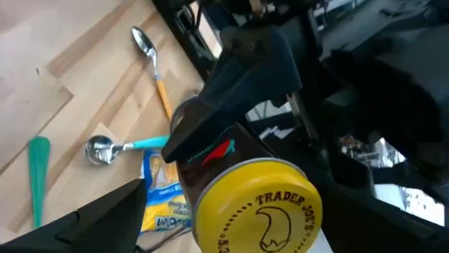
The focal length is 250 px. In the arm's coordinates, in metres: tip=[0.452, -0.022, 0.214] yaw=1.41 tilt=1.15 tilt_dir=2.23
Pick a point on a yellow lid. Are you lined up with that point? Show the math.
Yellow lid: at (259, 213)
Where the gripper would land if lowered straight down: (8, 218)
Gap right in the image ~ -0.014 m, after correcting for the viewing angle (in raw pixels, the point is right of the landing spot)
Gap up in the image ~ -0.013 m
Image right, in the arm's axes = (cos(yaw), sin(yaw)) = (cos(1.41), sin(1.41)) = (0.160, 0.987)
Image up, in the arm's axes = (-sin(yaw), cos(yaw)) = (-0.987, 0.160)
Move = gap right * image right + gap up * image up = -0.014 * (0.160, 0.987) + (-0.013) * (-0.987, 0.160) = (0.011, -0.016) m
Target = tip + move = (0.452, -0.022) + (0.011, -0.016) = (0.463, -0.038) m
Distance to move = sqrt(0.011**2 + (-0.016)**2) = 0.019 m
Lined up (within 0.02 m)? 0.019 < 0.02, so yes
